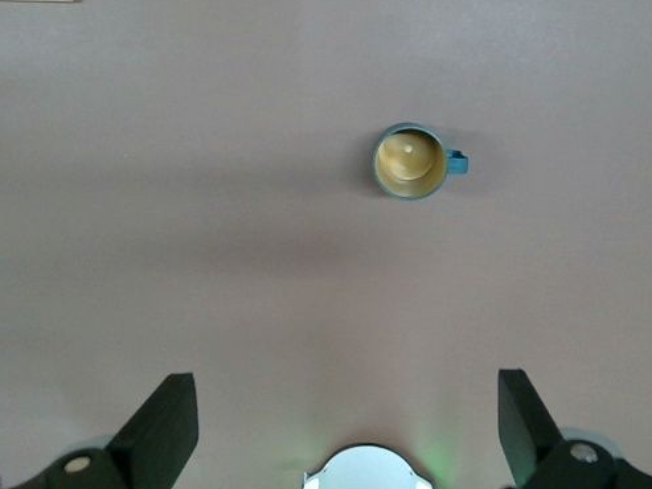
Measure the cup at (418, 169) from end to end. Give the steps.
Physical size: about 9.7 cm
Edges: (380, 139), (441, 186)
Apparent size = sqrt((441 - 380)^2 + (186 - 139)^2) = 77 px
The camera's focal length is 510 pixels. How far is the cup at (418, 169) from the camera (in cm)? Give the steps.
Depth = focal length * physical size / apparent size = 510 * 9.7 / 77 = 64.2 cm
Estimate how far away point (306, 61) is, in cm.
62.5
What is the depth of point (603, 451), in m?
0.105
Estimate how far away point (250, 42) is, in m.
0.622
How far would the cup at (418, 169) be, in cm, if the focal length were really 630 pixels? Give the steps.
Depth = focal length * physical size / apparent size = 630 * 9.7 / 77 = 79.4 cm
